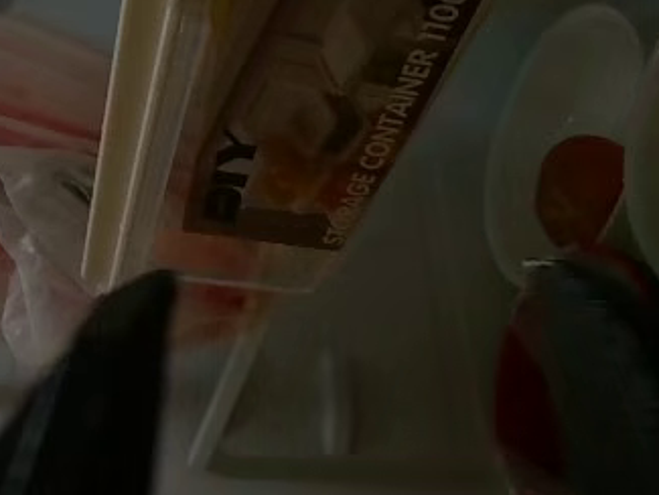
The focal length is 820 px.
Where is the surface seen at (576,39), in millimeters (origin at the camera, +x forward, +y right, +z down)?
(454, 138, -116)

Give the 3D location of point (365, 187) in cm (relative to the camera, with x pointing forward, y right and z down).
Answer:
(18.9, 0.8, -1.4)

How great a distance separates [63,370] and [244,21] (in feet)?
0.26

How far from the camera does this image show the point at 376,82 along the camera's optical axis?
0.530 feet

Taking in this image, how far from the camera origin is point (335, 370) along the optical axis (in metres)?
0.40

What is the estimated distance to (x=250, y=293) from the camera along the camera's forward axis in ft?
0.76

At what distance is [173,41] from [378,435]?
274 mm

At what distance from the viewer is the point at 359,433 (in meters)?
0.38

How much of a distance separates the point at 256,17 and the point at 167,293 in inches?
2.41

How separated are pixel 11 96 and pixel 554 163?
326 mm

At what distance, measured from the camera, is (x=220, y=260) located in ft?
0.67

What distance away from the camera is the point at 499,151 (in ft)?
1.55

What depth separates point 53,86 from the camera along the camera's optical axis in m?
0.23

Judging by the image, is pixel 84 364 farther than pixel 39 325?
No

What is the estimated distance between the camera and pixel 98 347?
0.286 ft

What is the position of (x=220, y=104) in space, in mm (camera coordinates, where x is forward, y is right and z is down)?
(159, -22, -28)

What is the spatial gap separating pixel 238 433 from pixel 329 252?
175mm

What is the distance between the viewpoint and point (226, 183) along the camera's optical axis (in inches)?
7.10

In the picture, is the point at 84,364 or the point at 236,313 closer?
the point at 84,364

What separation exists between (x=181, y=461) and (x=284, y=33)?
24.3 cm
